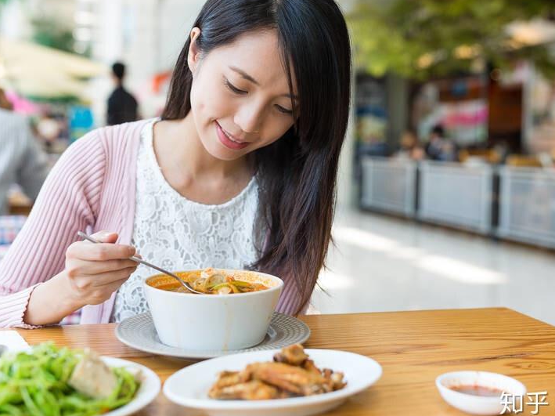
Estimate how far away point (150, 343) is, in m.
1.021
